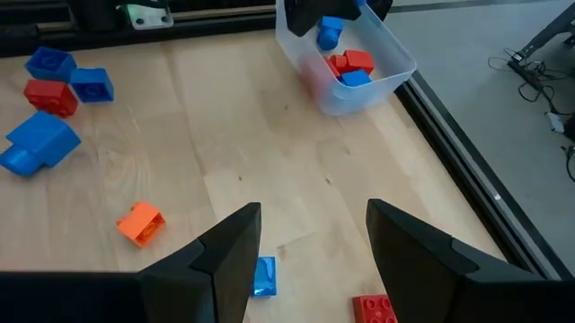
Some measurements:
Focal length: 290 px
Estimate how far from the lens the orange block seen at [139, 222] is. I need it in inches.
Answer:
9.8 inches
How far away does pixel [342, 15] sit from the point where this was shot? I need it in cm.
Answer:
32.6 centimeters
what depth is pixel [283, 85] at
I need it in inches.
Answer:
15.7 inches
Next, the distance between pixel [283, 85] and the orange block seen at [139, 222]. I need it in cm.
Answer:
24.8 centimeters
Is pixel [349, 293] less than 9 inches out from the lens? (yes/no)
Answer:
no
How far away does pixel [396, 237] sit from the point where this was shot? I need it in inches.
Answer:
3.3 inches
